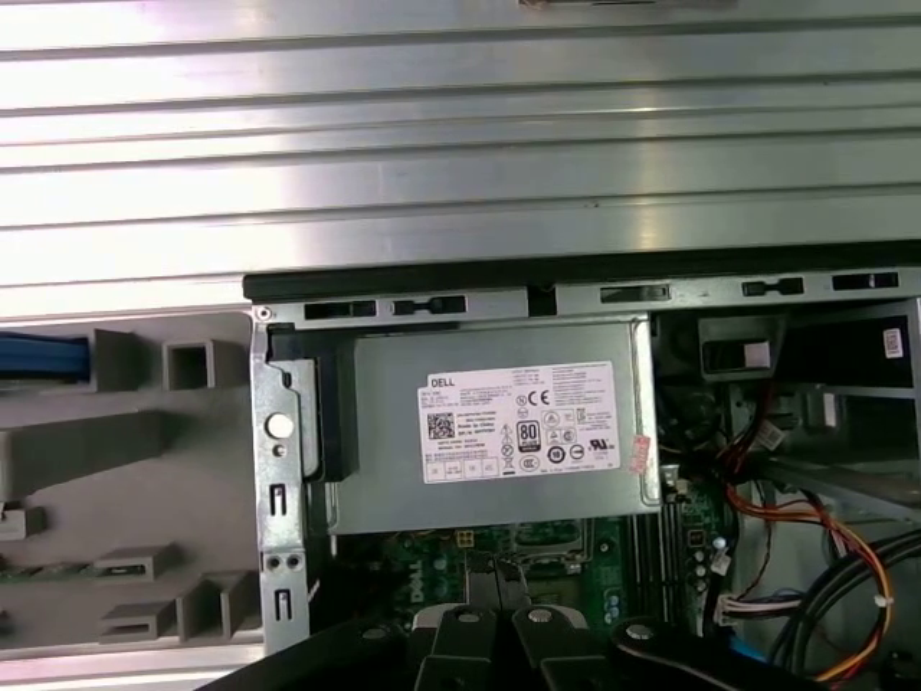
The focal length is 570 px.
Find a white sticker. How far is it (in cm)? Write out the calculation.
Location: (523, 421)
Opposite edges: (421, 429), (615, 415)
Apparent span = √((615 − 421)² + (429 − 415)²) = 195 px
Physical span ≈ 7.6 cm
Distance = focal length × physical span / apparent span = 570 × 7.6 / 195 = 22.2 cm
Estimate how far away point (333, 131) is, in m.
0.384
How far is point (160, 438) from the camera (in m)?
0.369
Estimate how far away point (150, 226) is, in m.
0.380
